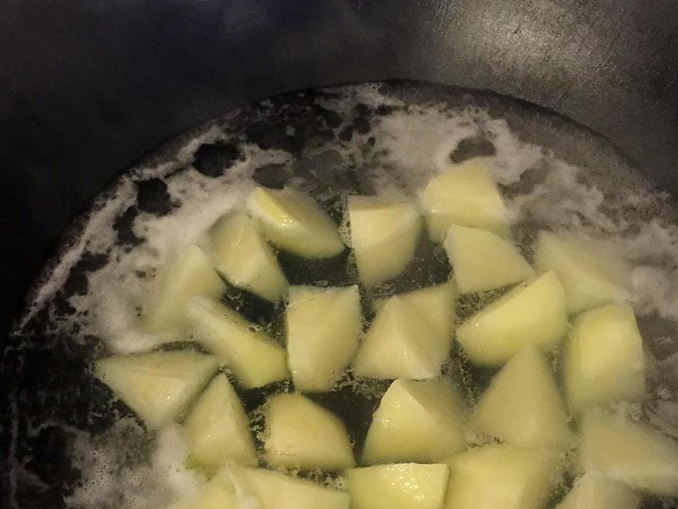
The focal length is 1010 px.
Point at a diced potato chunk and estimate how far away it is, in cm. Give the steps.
Pixel: (157, 382)
Endpoints: (101, 381), (217, 370)
Size in pixels = √((217 − 101)² + (381 − 370)²) = 117 px
Actual size ≈ 3.7 cm
Distance = focal length × actual size / size in pixels = 1010 × 3.7 / 117 = 31.9 cm
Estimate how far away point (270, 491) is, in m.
0.297
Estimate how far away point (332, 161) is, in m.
0.376
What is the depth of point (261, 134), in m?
0.380
